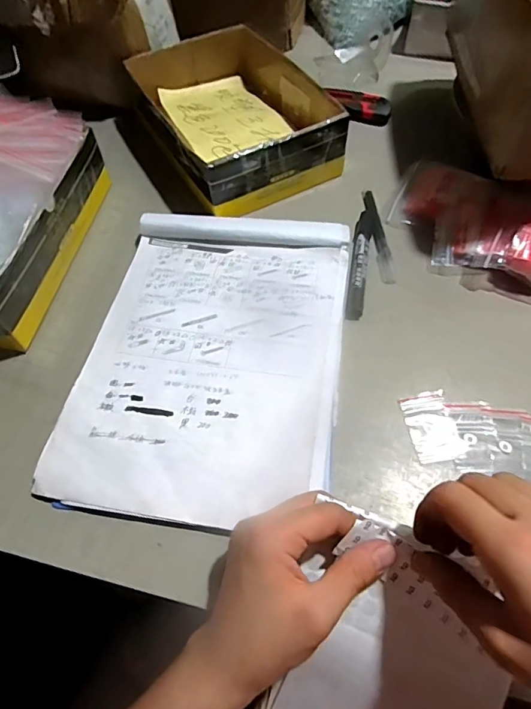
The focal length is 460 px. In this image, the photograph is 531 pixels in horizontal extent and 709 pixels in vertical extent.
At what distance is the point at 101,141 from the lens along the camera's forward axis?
23.43 inches

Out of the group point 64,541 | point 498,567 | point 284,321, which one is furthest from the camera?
point 284,321

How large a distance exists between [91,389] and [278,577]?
0.23 meters

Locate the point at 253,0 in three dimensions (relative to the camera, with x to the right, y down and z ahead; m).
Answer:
(-0.020, -0.615, 0.802)

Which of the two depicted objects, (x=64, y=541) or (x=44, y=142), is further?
(x=44, y=142)

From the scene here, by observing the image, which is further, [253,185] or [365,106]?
[365,106]

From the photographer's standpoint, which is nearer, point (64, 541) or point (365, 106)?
point (64, 541)

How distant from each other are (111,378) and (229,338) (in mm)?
111

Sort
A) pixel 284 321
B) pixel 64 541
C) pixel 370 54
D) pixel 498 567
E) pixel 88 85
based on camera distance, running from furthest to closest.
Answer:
pixel 370 54 > pixel 88 85 > pixel 284 321 > pixel 64 541 > pixel 498 567

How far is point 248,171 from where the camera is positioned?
477 mm

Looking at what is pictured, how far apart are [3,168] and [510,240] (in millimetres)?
505

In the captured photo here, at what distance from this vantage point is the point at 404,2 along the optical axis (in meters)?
0.68

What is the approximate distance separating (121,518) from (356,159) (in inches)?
18.74

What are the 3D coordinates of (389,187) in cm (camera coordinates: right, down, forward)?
(14.2, -19.1, 52.8)

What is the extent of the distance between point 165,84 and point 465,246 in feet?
1.43

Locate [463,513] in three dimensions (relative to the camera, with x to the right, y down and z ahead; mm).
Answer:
(103, 82, 238)

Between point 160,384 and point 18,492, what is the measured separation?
136 millimetres

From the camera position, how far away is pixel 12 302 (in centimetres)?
40.5

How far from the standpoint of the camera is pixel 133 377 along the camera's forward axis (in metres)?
0.41

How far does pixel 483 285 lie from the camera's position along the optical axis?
45.6 cm

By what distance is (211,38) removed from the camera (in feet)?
1.96

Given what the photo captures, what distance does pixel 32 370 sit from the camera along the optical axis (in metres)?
0.43

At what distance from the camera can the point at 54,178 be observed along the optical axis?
44.7 centimetres
